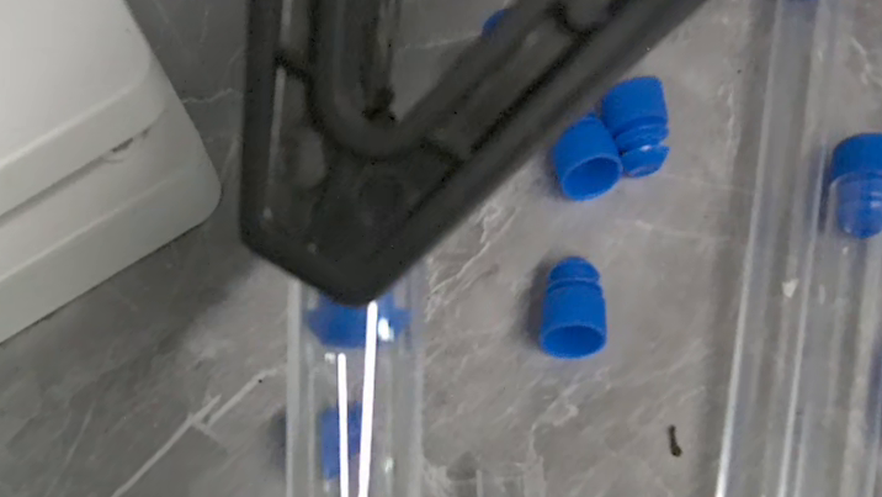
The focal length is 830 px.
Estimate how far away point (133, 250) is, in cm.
22.1
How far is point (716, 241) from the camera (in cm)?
20.7
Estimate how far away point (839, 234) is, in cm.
20.3
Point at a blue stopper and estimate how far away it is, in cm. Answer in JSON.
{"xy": [573, 331], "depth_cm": 20.3}
